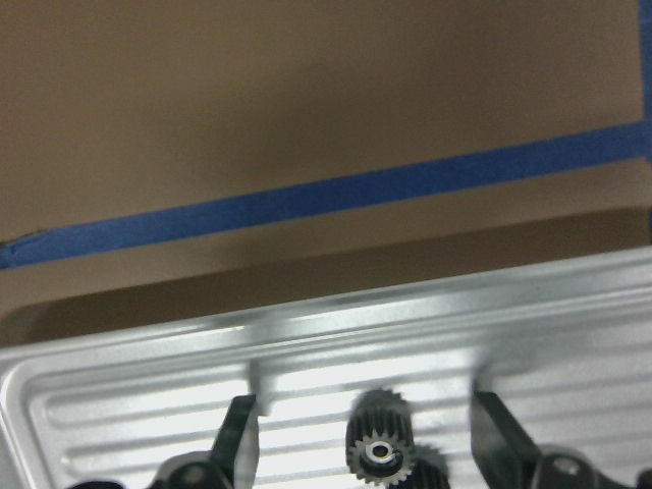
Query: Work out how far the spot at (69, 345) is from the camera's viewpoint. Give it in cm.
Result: Close to 15.0 centimeters.
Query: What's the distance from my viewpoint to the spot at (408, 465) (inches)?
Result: Close to 5.7 inches.
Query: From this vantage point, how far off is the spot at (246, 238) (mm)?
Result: Maybe 148 millimeters.
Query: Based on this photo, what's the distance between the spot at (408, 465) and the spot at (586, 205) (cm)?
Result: The distance is about 9.5 centimeters.
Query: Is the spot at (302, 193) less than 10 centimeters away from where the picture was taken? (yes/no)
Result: no
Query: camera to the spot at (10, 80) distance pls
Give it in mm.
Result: The camera is 142 millimeters from the spot at (10, 80).
